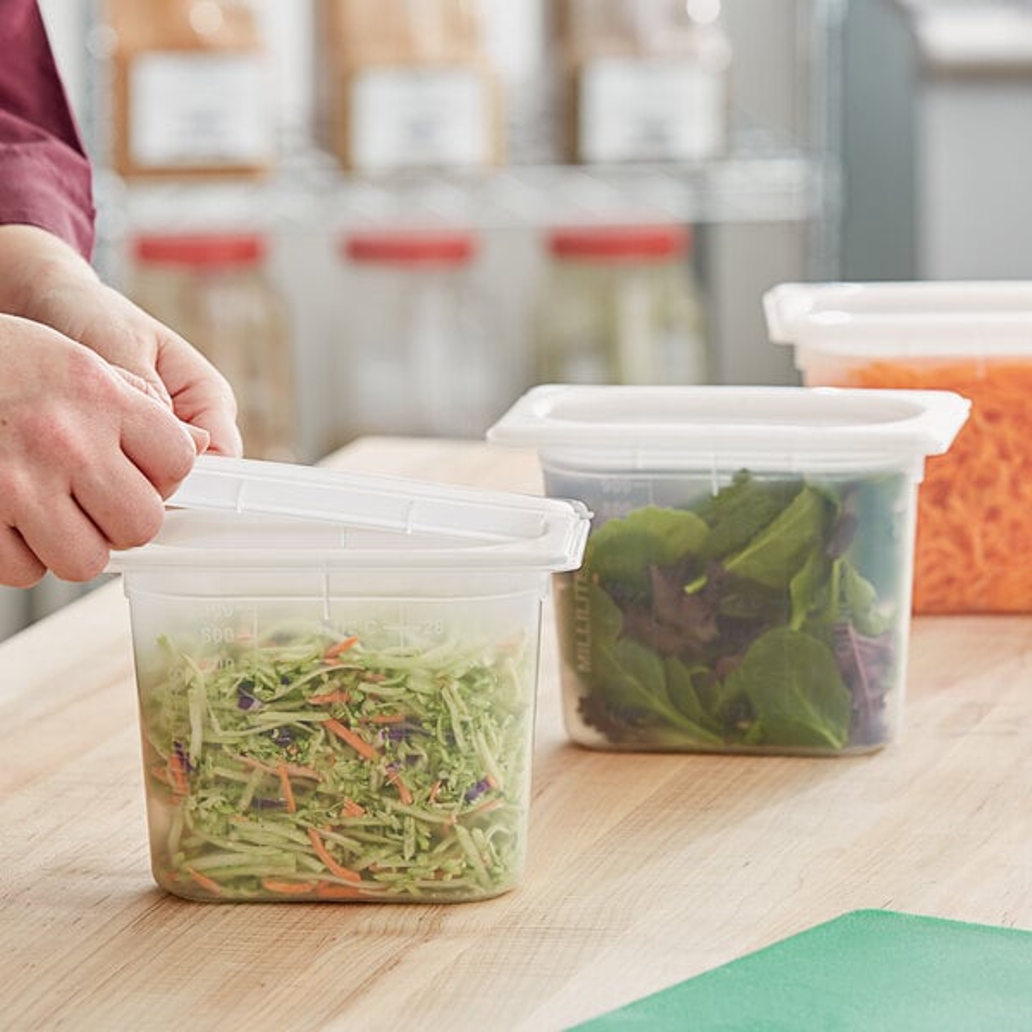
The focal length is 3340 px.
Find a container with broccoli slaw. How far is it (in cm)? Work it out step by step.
Location: (339, 683)
Edge pixels: (281, 896), (398, 480)
Apparent size = √((398 − 281)² + (896 − 480)²) = 432 px
True size ≈ 10.2 cm
Distance from the camera = focal length × true size / apparent size = 3340 × 10.2 / 432 = 78.9 cm
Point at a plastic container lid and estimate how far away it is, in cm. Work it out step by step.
Location: (348, 511)
Edge pixels: (117, 552), (585, 528)
Apparent size = √((585 − 117)² + (552 − 528)²) = 469 px
True size ≈ 11.1 cm
Distance from the camera = focal length × true size / apparent size = 3340 × 11.1 / 469 = 79.0 cm
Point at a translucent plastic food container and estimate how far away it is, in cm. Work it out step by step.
Location: (737, 561)
Edge pixels: (516, 403), (905, 681)
Apparent size = √((905 − 516)² + (681 − 403)²) = 478 px
True size ≈ 12.8 cm
Distance from the camera = focal length × true size / apparent size = 3340 × 12.8 / 478 = 89.4 cm
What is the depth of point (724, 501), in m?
0.891
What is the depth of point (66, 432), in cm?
76.0
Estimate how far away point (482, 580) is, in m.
0.784
